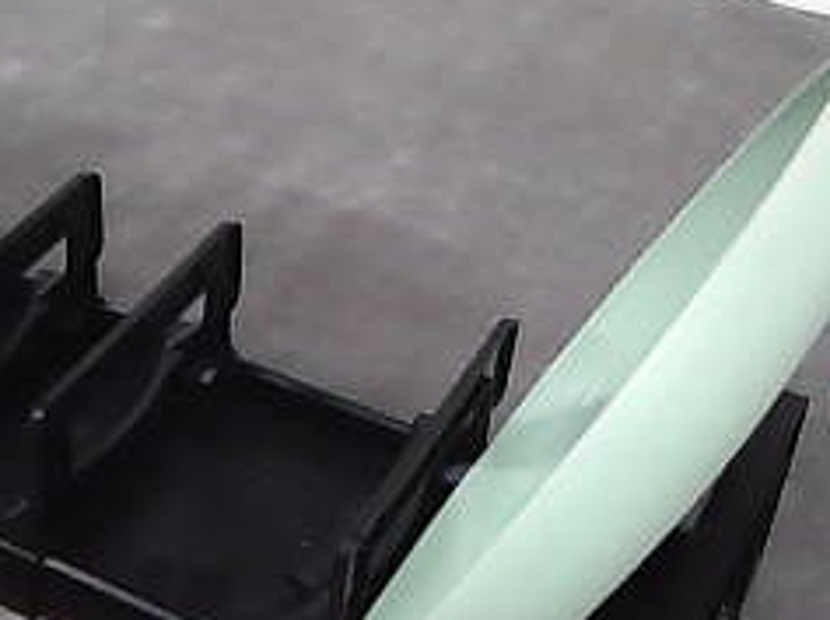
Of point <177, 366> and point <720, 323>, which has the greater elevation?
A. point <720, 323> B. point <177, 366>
A.
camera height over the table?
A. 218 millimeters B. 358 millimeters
B.
